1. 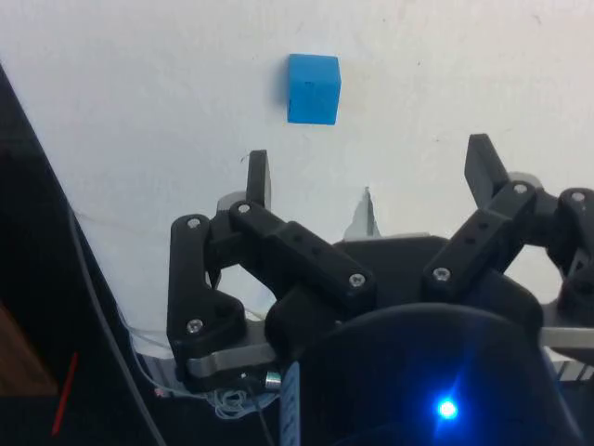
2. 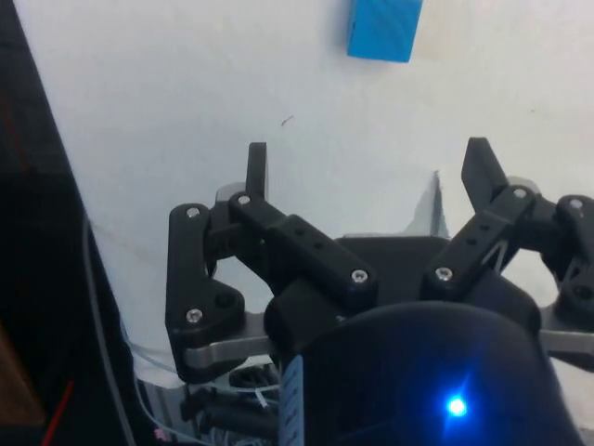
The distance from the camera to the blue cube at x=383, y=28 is 0.431m.
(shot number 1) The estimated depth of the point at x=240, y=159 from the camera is 0.670m.
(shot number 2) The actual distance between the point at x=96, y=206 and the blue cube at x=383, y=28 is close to 0.368m.
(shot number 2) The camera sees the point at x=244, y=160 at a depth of 0.573m.
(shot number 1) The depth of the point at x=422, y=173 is 0.687m.
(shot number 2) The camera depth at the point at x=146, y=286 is 0.691m.
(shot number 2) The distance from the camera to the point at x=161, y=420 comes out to 0.851m.
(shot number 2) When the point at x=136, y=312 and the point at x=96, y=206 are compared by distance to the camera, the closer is the point at x=96, y=206.
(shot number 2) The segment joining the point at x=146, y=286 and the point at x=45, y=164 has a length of 0.886m.
